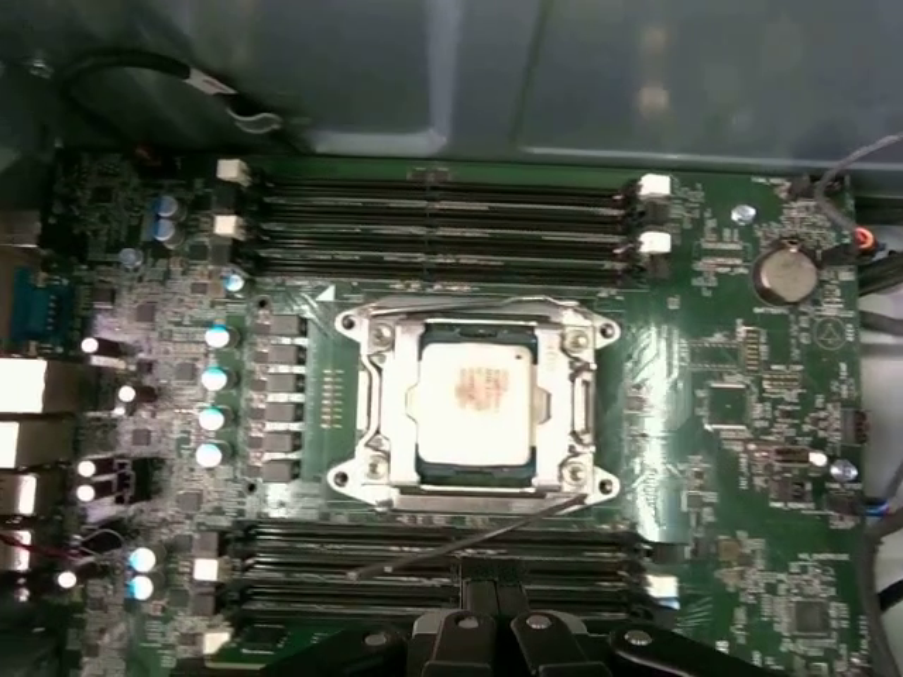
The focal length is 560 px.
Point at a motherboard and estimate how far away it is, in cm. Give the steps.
Location: (356, 363)
Opposite edges: (27, 415), (862, 415)
Size in the image = 862 - 27 = 835 px
True size ≈ 28.6 cm
Distance from the camera = focal length × true size / size in the image = 560 × 28.6 / 835 = 19.2 cm
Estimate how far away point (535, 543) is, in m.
0.20
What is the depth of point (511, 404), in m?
0.19
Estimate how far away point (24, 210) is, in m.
0.18
